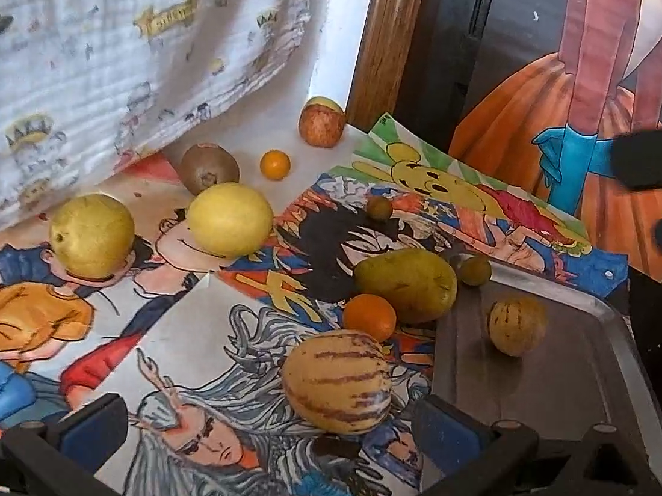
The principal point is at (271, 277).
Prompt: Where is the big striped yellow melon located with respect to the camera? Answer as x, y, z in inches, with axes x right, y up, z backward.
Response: [1.2, -1.6, -7.5]

